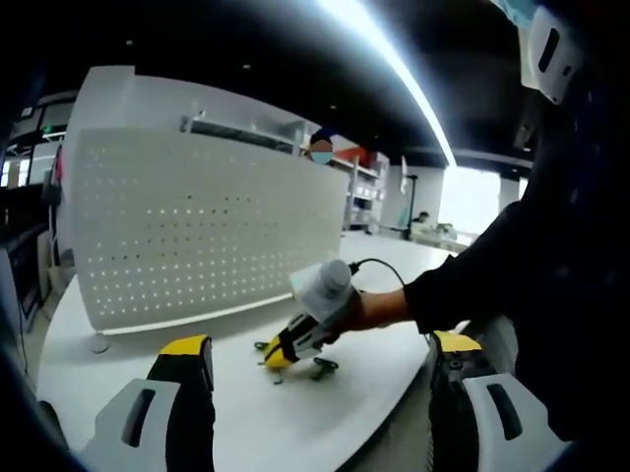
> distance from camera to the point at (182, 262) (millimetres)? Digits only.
331
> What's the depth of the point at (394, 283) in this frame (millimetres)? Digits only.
749
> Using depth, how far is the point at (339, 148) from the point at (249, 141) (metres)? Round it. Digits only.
2.17
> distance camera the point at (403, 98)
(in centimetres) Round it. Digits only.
251
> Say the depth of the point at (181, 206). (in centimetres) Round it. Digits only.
31
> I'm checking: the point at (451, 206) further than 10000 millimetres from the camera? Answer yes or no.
No.
